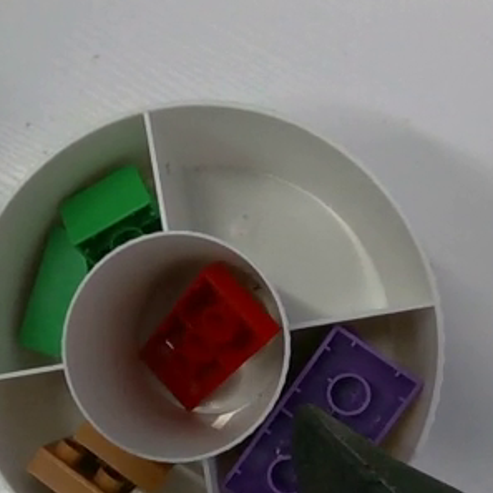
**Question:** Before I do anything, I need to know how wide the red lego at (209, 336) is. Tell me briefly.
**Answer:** Maybe 2.8 cm.

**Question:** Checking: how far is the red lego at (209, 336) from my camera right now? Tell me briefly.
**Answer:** It's 19.8 cm away.

